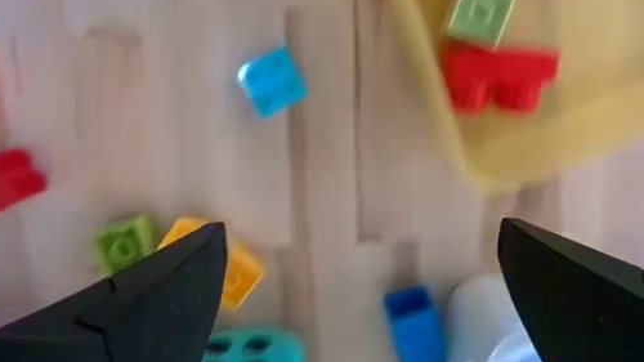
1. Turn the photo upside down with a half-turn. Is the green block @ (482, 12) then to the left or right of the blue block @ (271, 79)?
left
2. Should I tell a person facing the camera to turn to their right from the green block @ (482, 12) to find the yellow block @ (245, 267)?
yes
